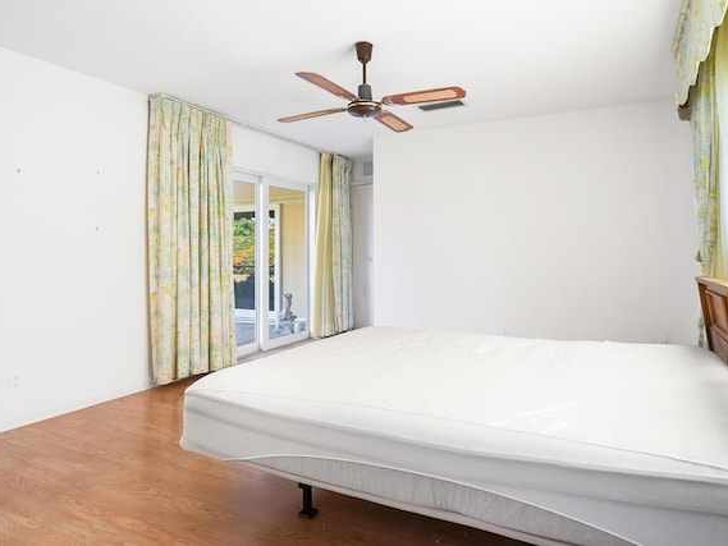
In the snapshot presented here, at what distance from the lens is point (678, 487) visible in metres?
1.03

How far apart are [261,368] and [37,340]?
216 cm

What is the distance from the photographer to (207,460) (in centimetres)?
245

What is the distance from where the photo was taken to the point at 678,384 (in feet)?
5.20

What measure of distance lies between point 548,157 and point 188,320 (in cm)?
379

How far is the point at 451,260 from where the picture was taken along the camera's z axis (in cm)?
480

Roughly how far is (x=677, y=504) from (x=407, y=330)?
6.63ft

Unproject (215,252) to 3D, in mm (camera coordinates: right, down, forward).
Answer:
(-1407, -195, 4245)

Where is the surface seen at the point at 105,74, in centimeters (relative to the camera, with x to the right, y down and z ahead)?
(-197, -152, 344)

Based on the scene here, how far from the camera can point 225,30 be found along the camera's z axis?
9.04 feet

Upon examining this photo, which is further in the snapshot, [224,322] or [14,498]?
[224,322]

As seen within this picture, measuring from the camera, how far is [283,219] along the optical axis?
5671 mm

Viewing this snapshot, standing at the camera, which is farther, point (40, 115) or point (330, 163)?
point (330, 163)

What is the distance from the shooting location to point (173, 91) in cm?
378

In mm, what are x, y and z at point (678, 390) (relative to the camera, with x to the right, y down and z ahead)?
(1118, 418, 1510)

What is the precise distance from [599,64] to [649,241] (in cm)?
174

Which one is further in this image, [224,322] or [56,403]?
[224,322]

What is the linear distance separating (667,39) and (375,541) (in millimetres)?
3411

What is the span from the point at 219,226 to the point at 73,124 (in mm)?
1381

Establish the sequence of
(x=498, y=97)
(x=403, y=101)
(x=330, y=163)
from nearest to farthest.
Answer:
(x=403, y=101)
(x=498, y=97)
(x=330, y=163)

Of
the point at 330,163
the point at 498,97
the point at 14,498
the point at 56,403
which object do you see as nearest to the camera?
the point at 14,498

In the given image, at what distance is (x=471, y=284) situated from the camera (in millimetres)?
4704

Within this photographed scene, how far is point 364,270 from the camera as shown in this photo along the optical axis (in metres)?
6.38
